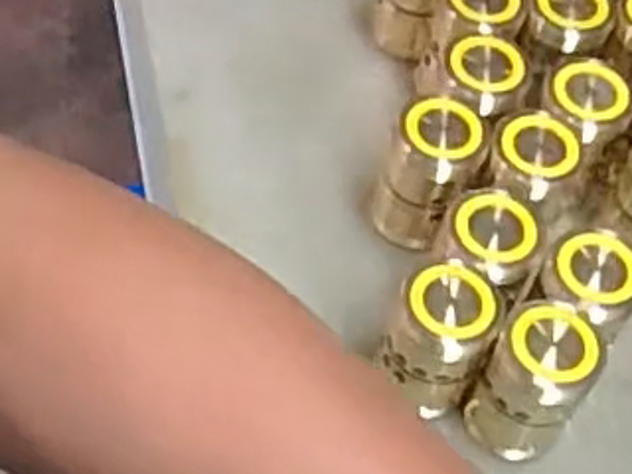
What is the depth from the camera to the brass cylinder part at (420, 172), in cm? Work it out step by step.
Opposite edges: (459, 101), (391, 243)
True span parallel to the image plane ≈ 6.7 cm
Span in the image = √((459 - 391)² + (243 - 101)²) = 157 px
Focal length ≈ 1130 px
Distance = focal length × true span / span in the image = 1130 × 6.7 / 157 = 48.2 cm
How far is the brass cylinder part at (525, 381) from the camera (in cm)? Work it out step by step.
Opposite edges: (578, 311), (485, 450)
True span parallel to the image plane ≈ 6.4 cm
Span in the image = √((578 - 485)² + (450 - 311)²) = 167 px
Distance = focal length × true span / span in the image = 1130 × 6.4 / 167 = 43.3 cm
